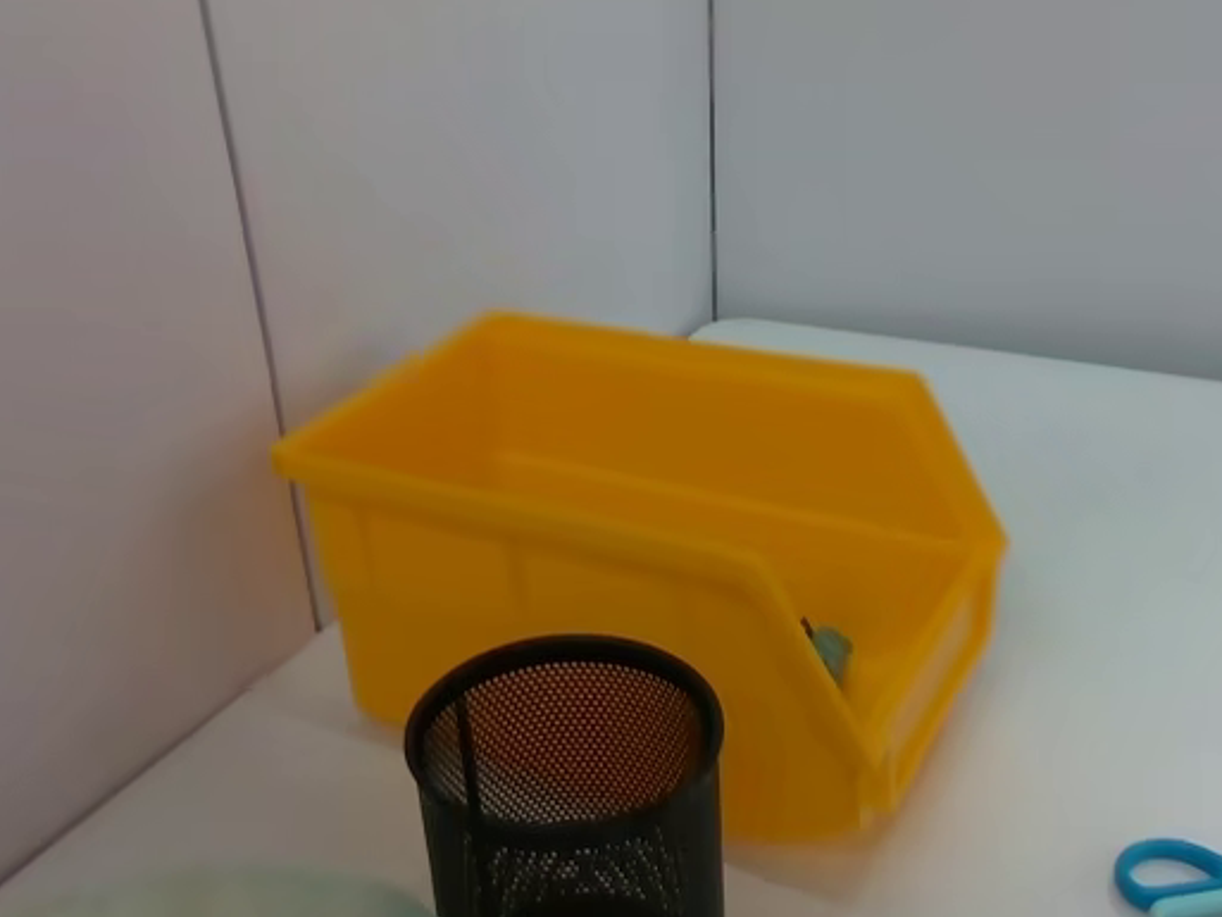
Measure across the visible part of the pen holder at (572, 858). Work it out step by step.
True size ≈ 7.5 cm
Edges: (429, 856), (719, 851)
Size in the image = √((719 − 429)² + (856 − 851)²) = 290 px
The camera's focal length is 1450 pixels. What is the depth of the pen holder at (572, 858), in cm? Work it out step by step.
Depth = focal length × true size ÷ size in the image = 1450 × 7.5 ÷ 290 = 37.5 cm
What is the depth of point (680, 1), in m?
0.81
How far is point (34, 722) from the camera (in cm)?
48.9
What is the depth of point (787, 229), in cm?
88.1
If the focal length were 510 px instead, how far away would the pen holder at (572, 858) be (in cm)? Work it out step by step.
Depth = focal length × true size ÷ size in the image = 510 × 7.5 ÷ 290 = 13.2 cm
